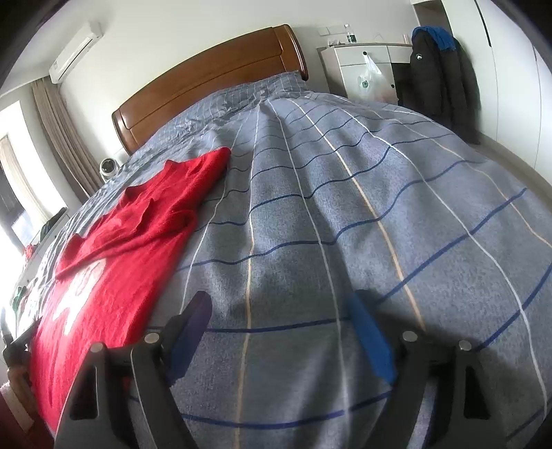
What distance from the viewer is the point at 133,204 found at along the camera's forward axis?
30.9 centimetres

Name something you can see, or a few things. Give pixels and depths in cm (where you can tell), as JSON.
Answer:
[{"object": "sweater", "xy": [114, 263], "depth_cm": 18.4}, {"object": "white cabinet", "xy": [366, 73], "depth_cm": 100.3}, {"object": "dark jacket", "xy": [445, 79]}]

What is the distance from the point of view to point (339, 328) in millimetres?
85

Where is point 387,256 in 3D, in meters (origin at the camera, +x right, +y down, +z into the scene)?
(0.057, 0.011, 0.100)

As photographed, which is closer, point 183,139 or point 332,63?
point 183,139

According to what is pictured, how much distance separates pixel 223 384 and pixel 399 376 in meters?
0.075

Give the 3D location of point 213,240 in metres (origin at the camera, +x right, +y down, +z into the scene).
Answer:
(-0.052, 0.003, 0.162)

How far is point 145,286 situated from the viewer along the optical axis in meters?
0.134

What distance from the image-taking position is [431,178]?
11.8 cm

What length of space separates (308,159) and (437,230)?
0.500 ft

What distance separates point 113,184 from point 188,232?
3.268 ft

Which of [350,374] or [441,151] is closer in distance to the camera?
[350,374]

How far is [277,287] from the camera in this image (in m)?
0.111

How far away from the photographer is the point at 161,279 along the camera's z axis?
0.459 ft

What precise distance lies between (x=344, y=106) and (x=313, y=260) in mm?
293

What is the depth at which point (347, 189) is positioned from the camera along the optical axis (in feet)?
0.516

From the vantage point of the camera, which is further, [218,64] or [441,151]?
[218,64]

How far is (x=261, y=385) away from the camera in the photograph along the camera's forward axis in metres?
0.076
